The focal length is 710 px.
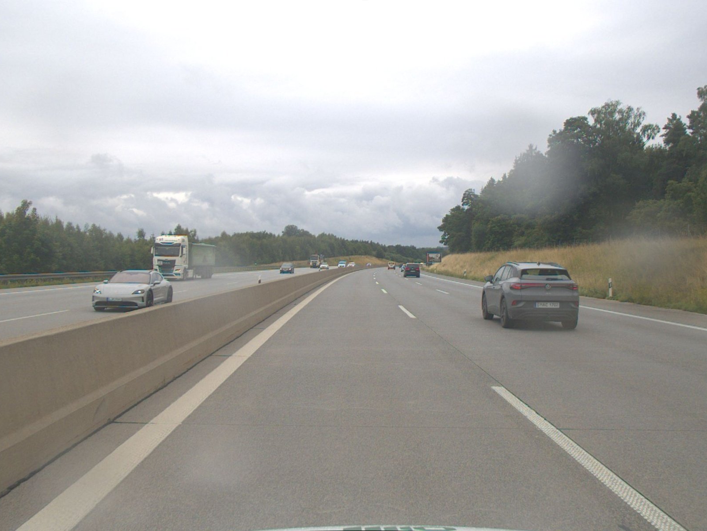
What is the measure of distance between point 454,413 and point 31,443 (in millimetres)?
4061

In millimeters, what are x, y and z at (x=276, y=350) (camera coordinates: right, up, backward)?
(-1349, -1417, -12501)

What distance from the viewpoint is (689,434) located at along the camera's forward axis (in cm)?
664

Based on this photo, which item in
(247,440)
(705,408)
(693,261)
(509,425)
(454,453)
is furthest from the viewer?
(693,261)

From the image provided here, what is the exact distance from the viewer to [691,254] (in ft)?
133

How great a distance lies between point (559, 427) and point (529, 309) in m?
9.33

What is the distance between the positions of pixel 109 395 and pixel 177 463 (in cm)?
171

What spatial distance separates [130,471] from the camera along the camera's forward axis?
17.1ft

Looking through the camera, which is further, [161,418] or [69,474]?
[161,418]

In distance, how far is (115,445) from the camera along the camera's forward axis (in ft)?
19.4

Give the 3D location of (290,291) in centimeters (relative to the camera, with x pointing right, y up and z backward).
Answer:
(-245, -97, -2758)

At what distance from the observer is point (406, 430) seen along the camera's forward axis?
263 inches

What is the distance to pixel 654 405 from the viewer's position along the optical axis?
25.8 feet

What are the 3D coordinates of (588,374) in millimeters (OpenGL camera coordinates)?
(3348, -1474, -10120)

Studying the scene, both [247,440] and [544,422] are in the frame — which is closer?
[247,440]

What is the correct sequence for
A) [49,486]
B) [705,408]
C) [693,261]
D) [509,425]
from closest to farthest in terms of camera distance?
[49,486] < [509,425] < [705,408] < [693,261]

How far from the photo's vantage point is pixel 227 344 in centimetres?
1324

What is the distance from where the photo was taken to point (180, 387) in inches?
342

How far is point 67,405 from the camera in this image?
595cm

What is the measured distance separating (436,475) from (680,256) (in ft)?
134

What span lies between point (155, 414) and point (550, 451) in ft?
12.5

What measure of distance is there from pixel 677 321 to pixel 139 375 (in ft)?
56.6

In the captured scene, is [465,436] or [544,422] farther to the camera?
[544,422]
